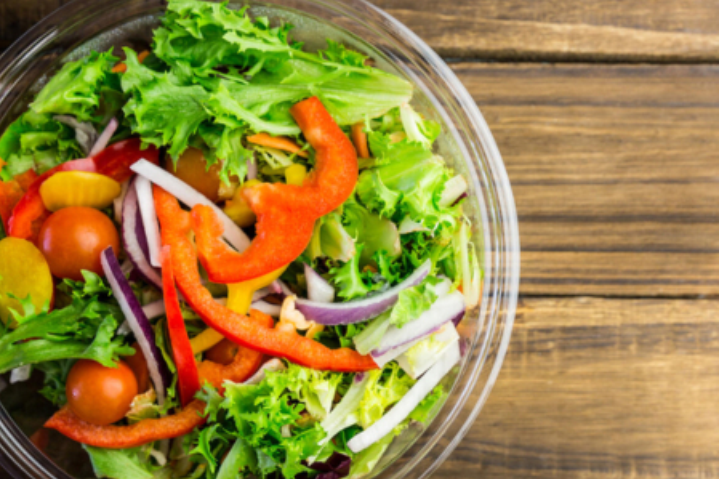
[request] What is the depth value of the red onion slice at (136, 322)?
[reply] 284 millimetres.
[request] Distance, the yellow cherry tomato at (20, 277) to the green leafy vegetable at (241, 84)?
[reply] 97 millimetres.
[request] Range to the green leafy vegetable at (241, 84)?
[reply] 279 millimetres.
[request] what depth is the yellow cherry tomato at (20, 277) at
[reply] 278 millimetres.
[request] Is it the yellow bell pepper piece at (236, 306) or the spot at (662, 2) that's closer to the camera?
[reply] The yellow bell pepper piece at (236, 306).
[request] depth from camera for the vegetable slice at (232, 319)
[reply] 279 millimetres.
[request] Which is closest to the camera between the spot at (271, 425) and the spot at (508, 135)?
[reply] The spot at (271, 425).
